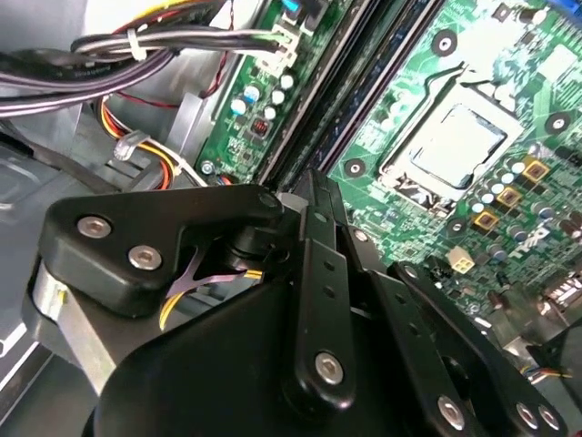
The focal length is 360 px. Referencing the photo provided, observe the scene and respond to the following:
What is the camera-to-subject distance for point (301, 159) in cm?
19.9

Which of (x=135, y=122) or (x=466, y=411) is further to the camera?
(x=135, y=122)

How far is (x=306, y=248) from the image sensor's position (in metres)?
0.098

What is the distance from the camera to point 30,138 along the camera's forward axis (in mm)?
164

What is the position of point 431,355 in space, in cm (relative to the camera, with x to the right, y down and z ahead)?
(3.2, 3.1, 8.0)

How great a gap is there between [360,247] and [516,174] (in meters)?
0.129

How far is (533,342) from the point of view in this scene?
0.222 m

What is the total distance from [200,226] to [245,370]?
0.042 meters

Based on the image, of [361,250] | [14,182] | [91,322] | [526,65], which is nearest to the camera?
[91,322]

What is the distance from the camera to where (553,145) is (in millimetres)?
191

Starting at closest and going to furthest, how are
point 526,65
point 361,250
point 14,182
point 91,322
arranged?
point 91,322 < point 361,250 < point 526,65 < point 14,182

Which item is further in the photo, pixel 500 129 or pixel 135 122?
pixel 135 122

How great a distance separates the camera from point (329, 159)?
0.198 m

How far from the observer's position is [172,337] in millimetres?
65

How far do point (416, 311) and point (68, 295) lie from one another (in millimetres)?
81

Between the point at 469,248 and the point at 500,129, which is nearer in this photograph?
the point at 500,129

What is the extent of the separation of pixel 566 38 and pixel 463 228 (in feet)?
0.355

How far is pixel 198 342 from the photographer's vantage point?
0.065 meters

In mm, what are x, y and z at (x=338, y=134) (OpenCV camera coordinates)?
(25, -42, 187)

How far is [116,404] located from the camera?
0.051 m

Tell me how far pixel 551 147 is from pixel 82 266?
0.732ft

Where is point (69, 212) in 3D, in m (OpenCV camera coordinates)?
(-0.046, -0.001, 0.075)

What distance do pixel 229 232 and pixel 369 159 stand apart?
0.119 m
